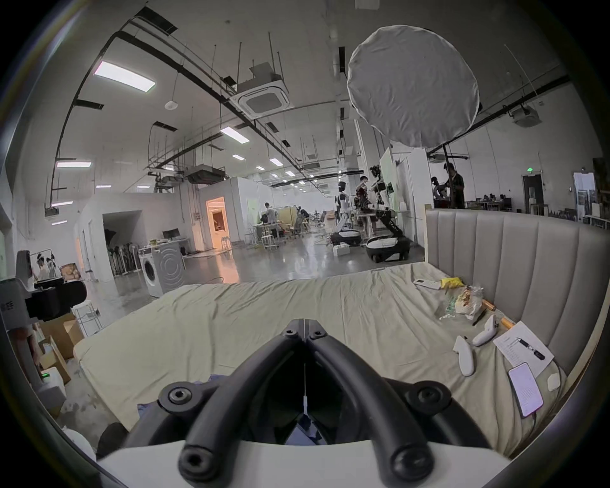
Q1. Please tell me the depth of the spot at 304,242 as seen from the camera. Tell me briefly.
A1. The spot at 304,242 appears at a camera distance of 581.1 cm.

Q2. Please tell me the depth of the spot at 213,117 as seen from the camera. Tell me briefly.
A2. The spot at 213,117 appears at a camera distance of 484.9 cm.

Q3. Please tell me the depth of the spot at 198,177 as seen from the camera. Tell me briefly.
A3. The spot at 198,177 appears at a camera distance of 612.4 cm.

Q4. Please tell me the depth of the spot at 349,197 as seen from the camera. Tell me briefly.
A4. The spot at 349,197 appears at a camera distance of 433.1 cm.

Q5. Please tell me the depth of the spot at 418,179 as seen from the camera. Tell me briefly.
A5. The spot at 418,179 appears at a camera distance of 255.5 cm.

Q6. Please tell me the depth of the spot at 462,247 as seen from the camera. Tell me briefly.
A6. The spot at 462,247 appears at a camera distance of 62.1 cm.

